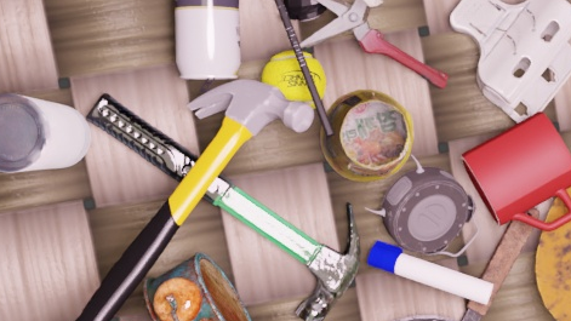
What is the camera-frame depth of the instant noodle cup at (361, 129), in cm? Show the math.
Edges: (321, 137), (413, 137)
Actual span across the view ≈ 9.4 cm
Span in pixels = 413 − 321 = 92 px
Focal length ≈ 1110 px
Distance = focal length × actual span ÷ span in pixels = 1110 × 9.4 ÷ 92 = 113.4 cm
